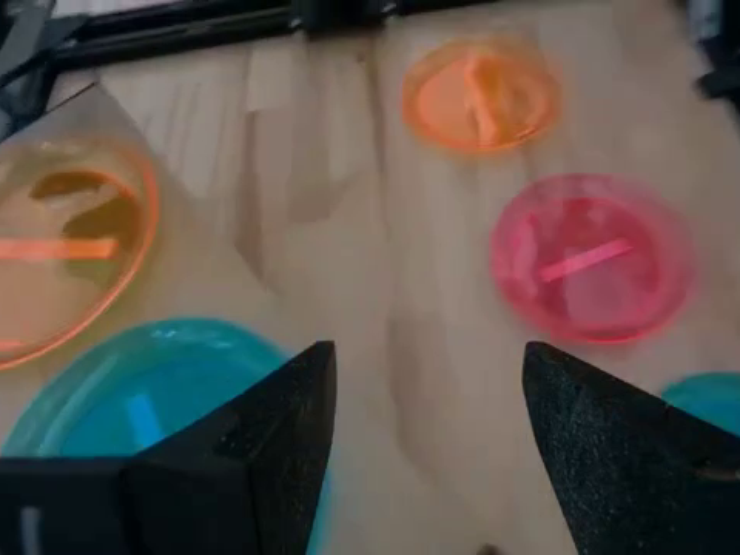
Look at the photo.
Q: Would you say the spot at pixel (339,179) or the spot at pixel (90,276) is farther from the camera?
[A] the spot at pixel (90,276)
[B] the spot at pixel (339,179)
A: B
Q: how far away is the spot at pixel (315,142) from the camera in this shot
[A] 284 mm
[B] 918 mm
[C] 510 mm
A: C
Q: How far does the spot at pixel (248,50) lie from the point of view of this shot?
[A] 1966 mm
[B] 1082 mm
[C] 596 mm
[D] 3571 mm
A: C
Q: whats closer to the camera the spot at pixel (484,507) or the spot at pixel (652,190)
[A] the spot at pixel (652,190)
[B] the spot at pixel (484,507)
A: B
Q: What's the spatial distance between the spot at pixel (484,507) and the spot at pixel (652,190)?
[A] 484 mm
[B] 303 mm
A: B
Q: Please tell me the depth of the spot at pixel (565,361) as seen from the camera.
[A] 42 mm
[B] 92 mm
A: B
